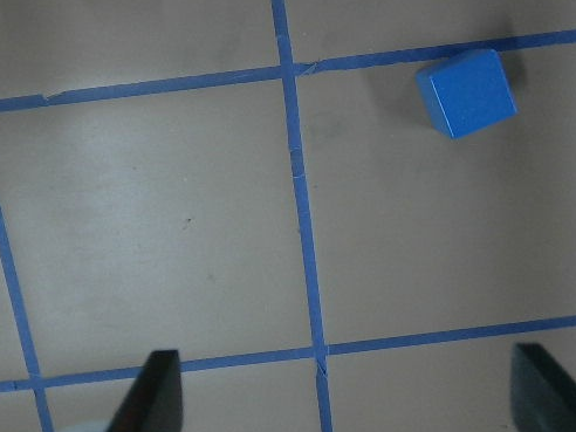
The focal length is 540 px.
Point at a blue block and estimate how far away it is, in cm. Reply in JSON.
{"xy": [465, 89], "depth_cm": 37.7}
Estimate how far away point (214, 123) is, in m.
0.428
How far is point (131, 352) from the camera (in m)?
0.466
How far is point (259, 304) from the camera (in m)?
0.460
